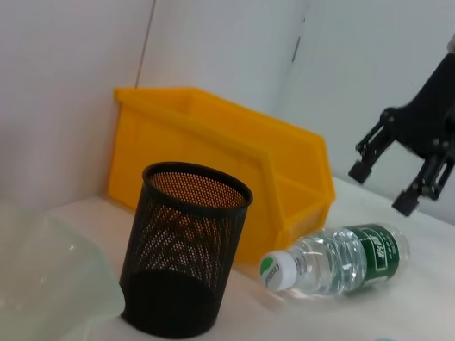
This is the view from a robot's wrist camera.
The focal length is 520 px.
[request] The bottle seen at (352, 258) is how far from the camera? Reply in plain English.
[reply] The depth is 484 mm.
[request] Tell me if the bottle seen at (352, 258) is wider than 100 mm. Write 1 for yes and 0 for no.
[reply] 0
